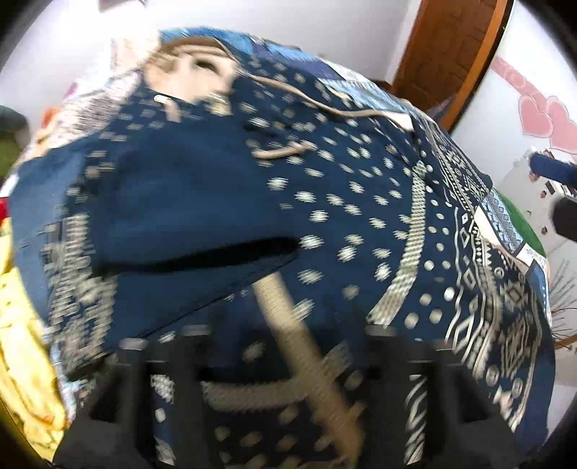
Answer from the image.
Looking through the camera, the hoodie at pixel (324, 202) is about 17 centimeters away.
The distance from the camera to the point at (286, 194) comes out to 16 centimeters.
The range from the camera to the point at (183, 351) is 7 centimeters.
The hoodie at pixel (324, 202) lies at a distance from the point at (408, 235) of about 8 centimeters.
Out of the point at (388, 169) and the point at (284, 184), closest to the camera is the point at (284, 184).
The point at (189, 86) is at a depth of 19 centimeters.
